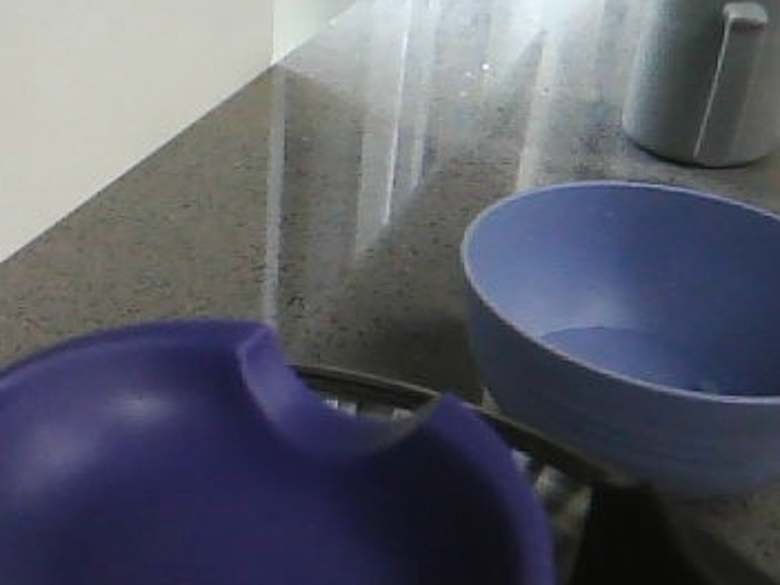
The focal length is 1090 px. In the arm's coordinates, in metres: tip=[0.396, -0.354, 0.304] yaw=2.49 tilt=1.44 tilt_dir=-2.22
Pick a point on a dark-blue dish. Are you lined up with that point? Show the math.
Dark-blue dish: at (205, 559)
Where the gripper would land, going straight down: (246, 547)
Error right in the image ≈ -0.004 m
Error up in the image ≈ -0.004 m
Image right, in the arm's axes = (cos(yaw), sin(yaw)) = (cos(2.49), sin(2.49)) = (-0.795, 0.606)
Image up, in the arm's axes = (-sin(yaw), cos(yaw)) = (-0.606, -0.795)
Move = error right × image right + error up × image up = -0.004 × (-0.795, 0.606) + (-0.004) × (-0.606, -0.795) = (0.006, 0.001) m
New position = tip + move = (0.396, -0.354) + (0.006, 0.001) = (0.402, -0.353) m
Distance to move = √(0.006² + 0.001²) = 0.006 m
Lined up (within 0.02 m)? 0.006 < 0.02, so yes
